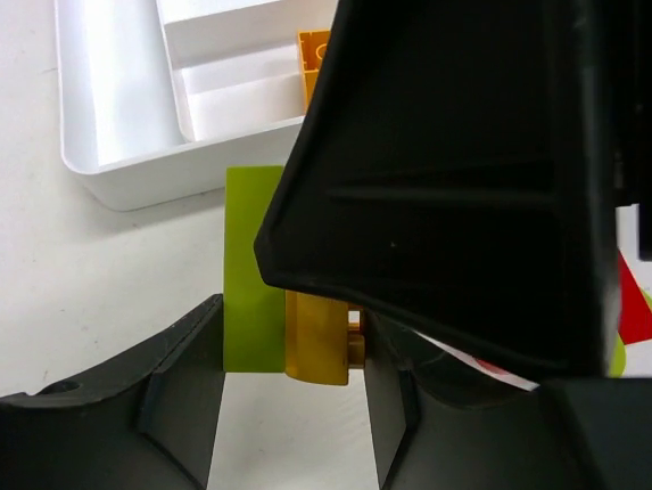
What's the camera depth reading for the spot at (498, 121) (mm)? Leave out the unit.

64

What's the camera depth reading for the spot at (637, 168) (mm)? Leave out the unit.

69

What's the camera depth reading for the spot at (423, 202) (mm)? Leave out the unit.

77

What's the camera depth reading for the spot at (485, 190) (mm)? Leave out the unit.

68

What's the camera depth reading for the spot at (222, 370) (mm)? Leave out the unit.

129

